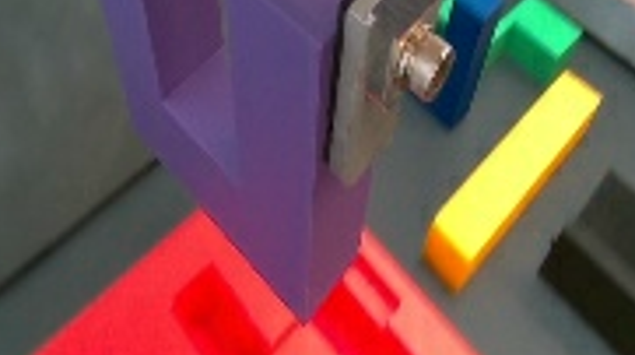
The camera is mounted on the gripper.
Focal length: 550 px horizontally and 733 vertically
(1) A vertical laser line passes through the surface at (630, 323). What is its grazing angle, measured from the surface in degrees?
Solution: about 2 deg
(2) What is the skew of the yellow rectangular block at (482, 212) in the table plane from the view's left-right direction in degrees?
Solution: about 44 deg
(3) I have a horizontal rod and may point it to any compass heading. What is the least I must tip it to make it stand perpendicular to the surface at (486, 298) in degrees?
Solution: about 90 deg
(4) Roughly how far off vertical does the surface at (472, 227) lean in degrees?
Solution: about 89 deg
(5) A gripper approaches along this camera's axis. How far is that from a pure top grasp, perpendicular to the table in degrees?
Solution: about 40 deg
